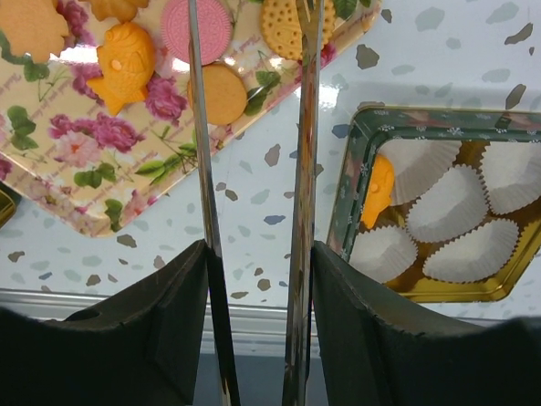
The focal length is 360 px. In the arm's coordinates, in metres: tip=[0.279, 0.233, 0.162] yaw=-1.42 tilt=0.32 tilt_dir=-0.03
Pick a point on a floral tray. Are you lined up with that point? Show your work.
Floral tray: pixel (39, 131)
Spot straight below the gripper: (249, 124)
Gap right in the picture ~ -0.158 m
Gap up in the picture ~ 0.001 m
Picture right, in the arm's axes = (cos(yaw), sin(yaw)) = (cos(-1.42), sin(-1.42)) = (0.150, -0.989)
Picture up, in the arm's axes = (-sin(yaw), cos(yaw)) = (0.989, 0.150)
Move = gap right * picture right + gap up * picture up = -0.158 * (0.150, -0.989) + 0.001 * (0.989, 0.150) = (-0.023, 0.156) m
Target = tip + move = (0.279, 0.233) + (-0.023, 0.156) = (0.256, 0.389) m
Length of the move = sqrt((-0.023)**2 + 0.156**2) = 0.158 m
Lined up (within 0.02 m)? 0.158 >= 0.02, so no
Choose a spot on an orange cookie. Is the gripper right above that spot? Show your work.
Orange cookie: pixel (225, 95)
Spot straight below the gripper: (249, 124)
Gap right in the picture ~ -0.016 m
Gap up in the picture ~ 0.026 m
Picture right, in the arm's axes = (cos(yaw), sin(yaw)) = (cos(-1.42), sin(-1.42)) = (0.150, -0.989)
Picture up, in the arm's axes = (-sin(yaw), cos(yaw)) = (0.989, 0.150)
Move = gap right * picture right + gap up * picture up = -0.016 * (0.150, -0.989) + 0.026 * (0.989, 0.150) = (0.023, 0.020) m
Target = tip + move = (0.279, 0.233) + (0.023, 0.020) = (0.302, 0.253) m
Length of the move = sqrt(0.023**2 + 0.020**2) = 0.030 m
Lined up (within 0.02 m)? 0.030 >= 0.02, so no
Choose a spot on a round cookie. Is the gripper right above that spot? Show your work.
Round cookie: pixel (213, 20)
Spot straight below the gripper: (249, 124)
Gap right in the picture ~ -0.021 m
Gap up in the picture ~ 0.074 m
Picture right, in the arm's axes = (cos(yaw), sin(yaw)) = (cos(-1.42), sin(-1.42)) = (0.150, -0.989)
Picture up, in the arm's axes = (-sin(yaw), cos(yaw)) = (0.989, 0.150)
Move = gap right * picture right + gap up * picture up = -0.021 * (0.150, -0.989) + 0.074 * (0.989, 0.150) = (0.070, 0.032) m
Target = tip + move = (0.279, 0.233) + (0.070, 0.032) = (0.349, 0.265) m
Length of the move = sqrt(0.070**2 + 0.032**2) = 0.077 m
Lined up (within 0.02 m)? 0.077 >= 0.02, so no
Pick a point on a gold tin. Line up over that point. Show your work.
Gold tin: pixel (378, 125)
Spot straight below the gripper: (249, 124)
Gap right in the picture ~ 0.087 m
Gap up in the picture ~ 0.010 m
Picture right, in the arm's axes = (cos(yaw), sin(yaw)) = (cos(-1.42), sin(-1.42)) = (0.150, -0.989)
Picture up, in the arm's axes = (-sin(yaw), cos(yaw)) = (0.989, 0.150)
Move = gap right * picture right + gap up * picture up = 0.087 * (0.150, -0.989) + 0.010 * (0.989, 0.150) = (0.023, -0.085) m
Target = tip + move = (0.279, 0.233) + (0.023, -0.085) = (0.302, 0.148) m
Length of the move = sqrt(0.023**2 + (-0.085)**2) = 0.088 m
Lined up already (within 0.02 m)? 0.088 >= 0.02, so no
